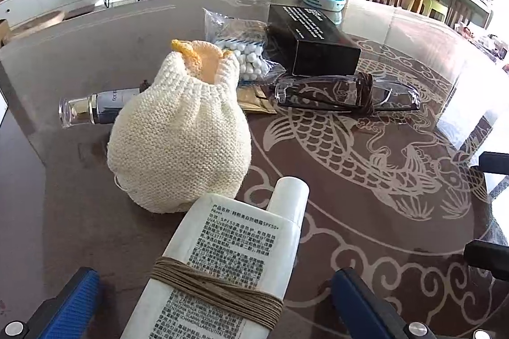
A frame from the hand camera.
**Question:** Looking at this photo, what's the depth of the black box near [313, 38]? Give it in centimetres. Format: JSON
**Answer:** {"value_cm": 18.0}

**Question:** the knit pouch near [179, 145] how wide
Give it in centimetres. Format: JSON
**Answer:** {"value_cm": 6.1}

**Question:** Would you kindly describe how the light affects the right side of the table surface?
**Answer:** The right side of the surface shows a bright, glossy glare.

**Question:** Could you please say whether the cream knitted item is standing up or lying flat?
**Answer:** It is standing up, with its gathered opening at the top.

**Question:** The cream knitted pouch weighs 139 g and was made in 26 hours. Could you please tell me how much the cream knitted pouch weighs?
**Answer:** 139 g

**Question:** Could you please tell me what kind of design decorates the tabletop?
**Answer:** It has pale line drawings that include a scaly fish and curling swirls.

